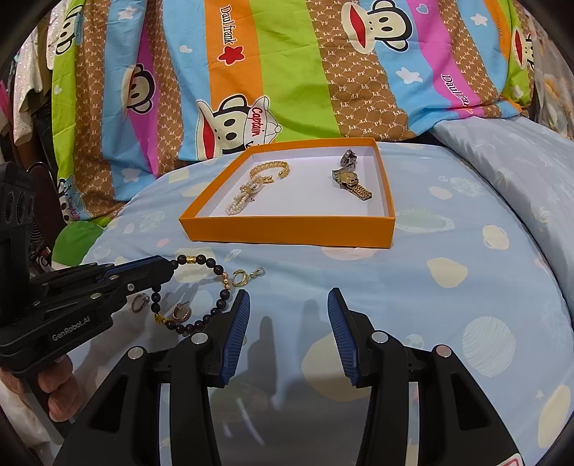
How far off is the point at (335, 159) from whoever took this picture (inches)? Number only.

12.5

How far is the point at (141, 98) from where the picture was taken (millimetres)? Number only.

488

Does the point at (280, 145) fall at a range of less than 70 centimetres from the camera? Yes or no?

yes

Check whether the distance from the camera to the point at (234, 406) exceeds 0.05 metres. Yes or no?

yes

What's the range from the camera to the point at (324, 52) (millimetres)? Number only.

378

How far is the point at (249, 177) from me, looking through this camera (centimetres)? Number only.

32.3

